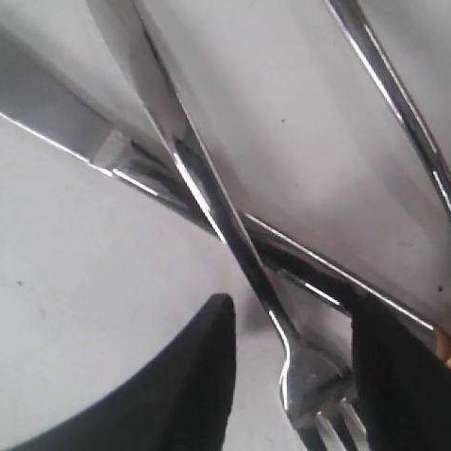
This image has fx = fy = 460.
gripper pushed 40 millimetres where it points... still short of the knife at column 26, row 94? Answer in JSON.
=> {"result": false}
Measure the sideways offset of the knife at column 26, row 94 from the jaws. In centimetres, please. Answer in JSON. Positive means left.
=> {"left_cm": 6.5}
